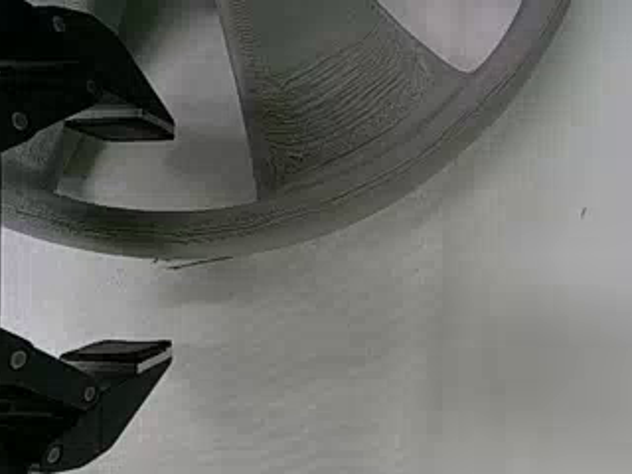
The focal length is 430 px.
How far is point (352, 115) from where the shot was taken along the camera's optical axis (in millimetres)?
170

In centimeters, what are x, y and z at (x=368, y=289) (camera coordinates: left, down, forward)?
(-2.3, 2.3, 18.2)

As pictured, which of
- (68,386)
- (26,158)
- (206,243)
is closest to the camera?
(68,386)

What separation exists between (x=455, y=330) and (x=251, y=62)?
0.470 feet

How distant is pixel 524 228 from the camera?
181mm

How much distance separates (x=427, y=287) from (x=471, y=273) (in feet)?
0.066

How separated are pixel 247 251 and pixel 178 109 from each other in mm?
79

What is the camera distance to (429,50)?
17.9 cm

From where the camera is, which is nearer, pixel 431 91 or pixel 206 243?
pixel 206 243

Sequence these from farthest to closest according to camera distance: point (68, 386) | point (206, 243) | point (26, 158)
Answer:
1. point (26, 158)
2. point (206, 243)
3. point (68, 386)

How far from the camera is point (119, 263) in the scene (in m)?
0.186

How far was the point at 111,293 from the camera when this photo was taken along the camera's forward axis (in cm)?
18.7

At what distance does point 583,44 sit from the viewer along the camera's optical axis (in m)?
0.185

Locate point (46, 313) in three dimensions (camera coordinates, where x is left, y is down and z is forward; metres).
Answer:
(0.111, 0.032, 0.187)

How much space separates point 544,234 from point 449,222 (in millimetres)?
43

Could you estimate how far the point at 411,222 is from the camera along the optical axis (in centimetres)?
18.3

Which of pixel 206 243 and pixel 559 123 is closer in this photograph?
pixel 206 243

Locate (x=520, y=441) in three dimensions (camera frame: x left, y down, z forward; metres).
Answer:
(-0.089, 0.090, 0.176)

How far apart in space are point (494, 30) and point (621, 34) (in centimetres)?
6.4

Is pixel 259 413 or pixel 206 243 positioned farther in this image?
pixel 259 413

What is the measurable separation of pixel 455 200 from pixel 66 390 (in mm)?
152

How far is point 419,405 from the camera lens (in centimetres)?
17.9

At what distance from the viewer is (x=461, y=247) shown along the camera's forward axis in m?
0.182
